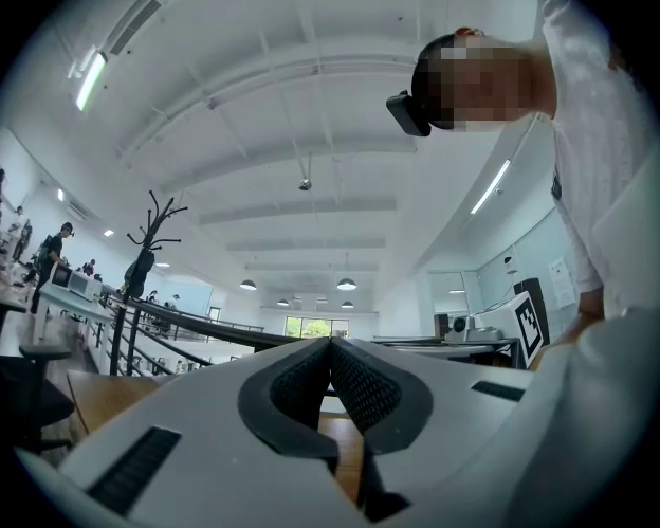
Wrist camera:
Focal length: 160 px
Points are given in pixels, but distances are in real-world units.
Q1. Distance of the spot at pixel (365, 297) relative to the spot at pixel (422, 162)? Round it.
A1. 6.8 m

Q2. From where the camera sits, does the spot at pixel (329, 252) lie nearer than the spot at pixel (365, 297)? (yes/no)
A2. yes

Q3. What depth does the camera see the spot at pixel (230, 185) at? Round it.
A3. 3.4 m

